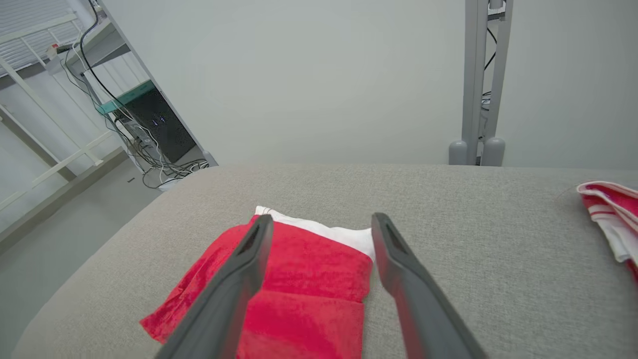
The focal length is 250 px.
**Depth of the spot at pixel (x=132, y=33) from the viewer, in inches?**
30.3 in

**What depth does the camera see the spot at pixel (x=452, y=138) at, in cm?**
56.6 cm

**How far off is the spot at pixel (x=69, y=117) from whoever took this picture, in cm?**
180.9 cm

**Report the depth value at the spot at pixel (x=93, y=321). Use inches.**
12.0 in

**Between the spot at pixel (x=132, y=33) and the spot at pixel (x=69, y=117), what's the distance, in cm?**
167.4 cm

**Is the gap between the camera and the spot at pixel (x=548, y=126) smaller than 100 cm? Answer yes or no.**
yes

